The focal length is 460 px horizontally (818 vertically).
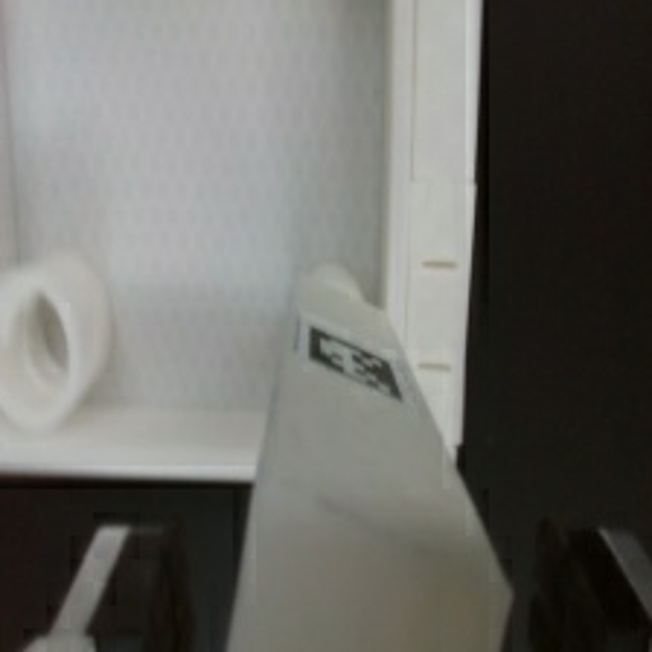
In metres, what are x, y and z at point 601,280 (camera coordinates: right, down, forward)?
(0.110, -0.009, 0.187)

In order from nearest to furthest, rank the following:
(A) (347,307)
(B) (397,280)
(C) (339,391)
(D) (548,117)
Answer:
(C) (339,391) < (A) (347,307) < (B) (397,280) < (D) (548,117)

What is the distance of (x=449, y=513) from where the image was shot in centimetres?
6.2

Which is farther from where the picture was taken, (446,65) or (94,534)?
(94,534)

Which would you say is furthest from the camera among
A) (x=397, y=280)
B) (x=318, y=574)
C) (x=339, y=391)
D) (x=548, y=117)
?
(x=548, y=117)

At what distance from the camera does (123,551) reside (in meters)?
0.077

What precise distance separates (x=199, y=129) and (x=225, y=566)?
0.341 feet

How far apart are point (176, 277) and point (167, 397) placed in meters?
0.028

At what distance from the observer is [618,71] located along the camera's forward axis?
0.581ft

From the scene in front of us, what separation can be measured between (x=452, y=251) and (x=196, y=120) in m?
0.098

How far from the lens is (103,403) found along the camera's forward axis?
185mm

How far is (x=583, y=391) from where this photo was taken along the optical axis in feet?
0.633

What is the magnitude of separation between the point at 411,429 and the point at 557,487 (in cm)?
14.6

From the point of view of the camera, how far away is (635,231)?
18.5 centimetres

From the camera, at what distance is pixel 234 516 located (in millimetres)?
197

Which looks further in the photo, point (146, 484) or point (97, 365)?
point (146, 484)

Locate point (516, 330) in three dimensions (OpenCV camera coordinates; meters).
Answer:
(0.076, 0.002, 0.189)

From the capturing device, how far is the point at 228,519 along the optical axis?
0.197 m

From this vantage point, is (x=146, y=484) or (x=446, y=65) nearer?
(x=446, y=65)

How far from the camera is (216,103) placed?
0.173 m

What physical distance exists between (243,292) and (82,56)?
7.5 centimetres

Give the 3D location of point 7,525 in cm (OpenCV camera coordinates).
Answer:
(-13.7, 4.9, 19.5)
